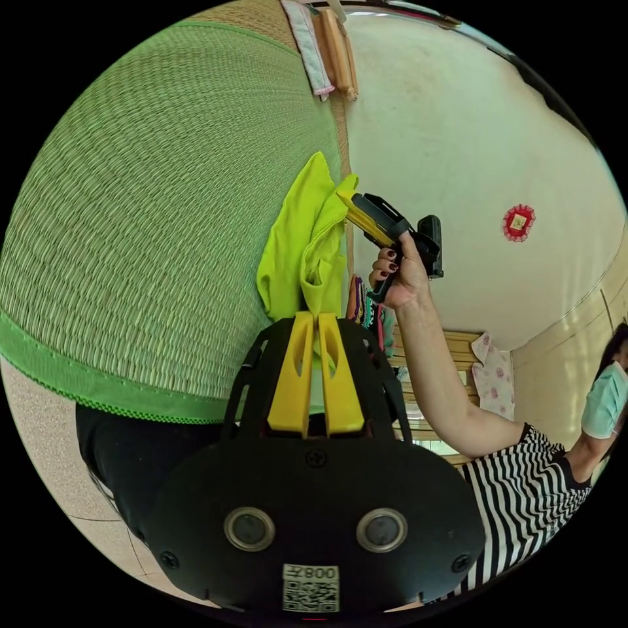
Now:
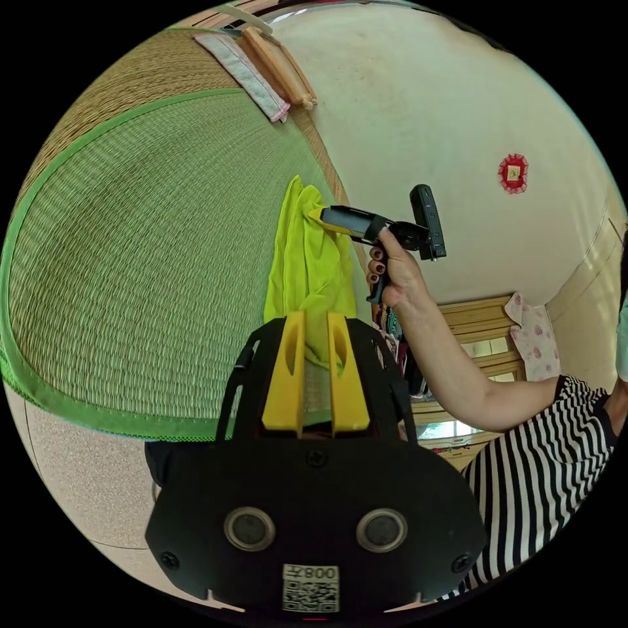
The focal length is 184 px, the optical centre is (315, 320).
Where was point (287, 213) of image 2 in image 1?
[304, 180]
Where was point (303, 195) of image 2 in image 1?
[323, 172]
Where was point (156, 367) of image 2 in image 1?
[87, 280]
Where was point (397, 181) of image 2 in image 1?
[405, 198]
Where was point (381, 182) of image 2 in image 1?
[389, 194]
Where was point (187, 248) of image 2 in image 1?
[193, 150]
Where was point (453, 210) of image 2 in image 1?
[449, 240]
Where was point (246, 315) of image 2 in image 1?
[232, 261]
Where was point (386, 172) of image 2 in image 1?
[398, 185]
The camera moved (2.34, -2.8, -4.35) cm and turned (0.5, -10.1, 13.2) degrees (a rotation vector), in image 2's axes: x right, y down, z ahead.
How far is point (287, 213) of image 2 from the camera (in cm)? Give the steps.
Match in image 1: (304, 180)
Lens distortion: too large to triangulate
Estimated depth ≈ 29.5 cm
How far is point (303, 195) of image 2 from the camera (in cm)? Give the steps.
Match in image 1: (323, 172)
Lens distortion: too large to triangulate
Estimated depth ≈ 33.7 cm
